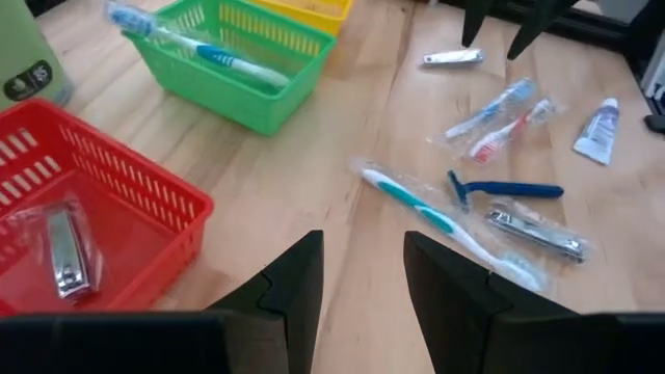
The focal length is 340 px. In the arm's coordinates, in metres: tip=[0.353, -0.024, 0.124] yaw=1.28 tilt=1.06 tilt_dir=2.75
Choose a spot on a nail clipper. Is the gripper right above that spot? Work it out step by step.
Nail clipper: at (62, 250)
Spot straight below the gripper: (317, 355)
Gap right in the picture ≈ -0.164 m
Gap up in the picture ≈ 0.049 m
Picture right, in the arm's axes = (cos(yaw), sin(yaw)) = (cos(1.28), sin(1.28)) = (0.287, 0.958)
Picture up, in the arm's axes = (-sin(yaw), cos(yaw)) = (-0.958, 0.287)
Move = gap right * picture right + gap up * picture up = -0.164 * (0.287, 0.958) + 0.049 * (-0.958, 0.287) = (-0.094, -0.143) m
Target = tip + move = (0.353, -0.024) + (-0.094, -0.143) = (0.259, -0.167) m
Length of the move = sqrt((-0.094)^2 + (-0.143)^2) = 0.171 m
Lined up (within 0.02 m)? 0.171 >= 0.02, so no
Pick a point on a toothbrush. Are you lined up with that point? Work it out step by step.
Toothbrush: at (197, 47)
Spot straight below the gripper: (317, 355)
Gap right in the picture ≈ -0.122 m
Gap up in the picture ≈ 0.231 m
Picture right, in the arm's axes = (cos(yaw), sin(yaw)) = (cos(1.28), sin(1.28)) = (0.287, 0.958)
Picture up, in the arm's axes = (-sin(yaw), cos(yaw)) = (-0.958, 0.287)
Move = gap right * picture right + gap up * picture up = -0.122 * (0.287, 0.958) + 0.231 * (-0.958, 0.287) = (-0.256, -0.051) m
Target = tip + move = (0.353, -0.024) + (-0.256, -0.051) = (0.097, -0.075) m
Length of the move = sqrt((-0.256)^2 + (-0.051)^2) = 0.261 m
Lined up (within 0.02 m)? 0.261 >= 0.02, so no
